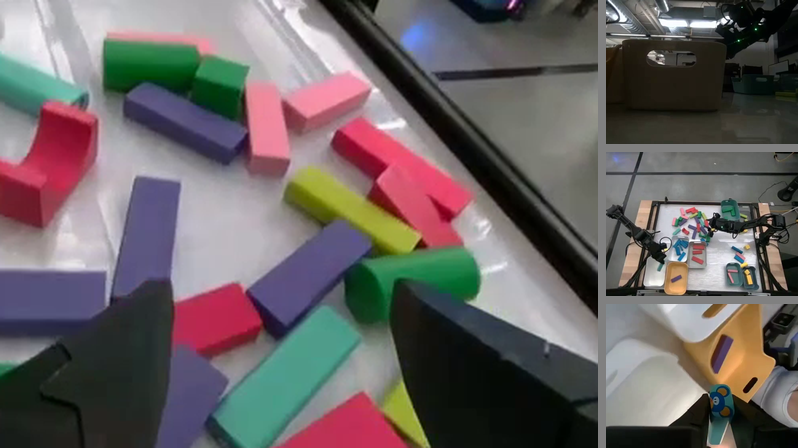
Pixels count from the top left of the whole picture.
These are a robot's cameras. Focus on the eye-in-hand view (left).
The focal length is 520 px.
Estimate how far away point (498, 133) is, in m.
2.011
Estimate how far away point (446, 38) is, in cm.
250.2
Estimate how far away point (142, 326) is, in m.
0.080
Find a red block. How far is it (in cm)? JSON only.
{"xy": [214, 315], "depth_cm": 22.8}
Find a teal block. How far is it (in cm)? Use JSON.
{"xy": [286, 378], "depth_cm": 21.8}
